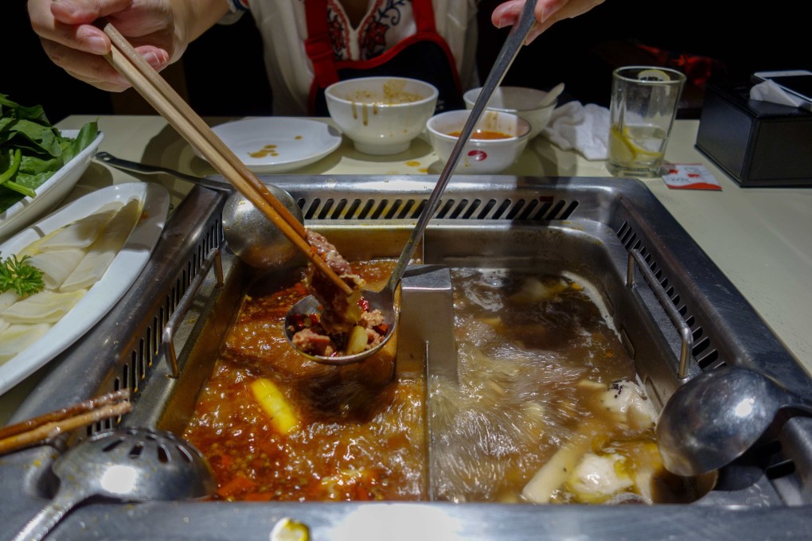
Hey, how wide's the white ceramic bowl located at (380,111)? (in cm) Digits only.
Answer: 11.6
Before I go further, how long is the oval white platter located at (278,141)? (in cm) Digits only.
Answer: 16.8
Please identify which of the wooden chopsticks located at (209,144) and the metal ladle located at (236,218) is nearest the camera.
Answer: wooden chopsticks
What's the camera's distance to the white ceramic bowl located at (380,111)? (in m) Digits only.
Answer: 0.690
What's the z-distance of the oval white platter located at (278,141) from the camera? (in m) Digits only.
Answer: 0.765
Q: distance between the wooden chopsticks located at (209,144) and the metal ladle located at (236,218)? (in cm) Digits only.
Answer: 12.5
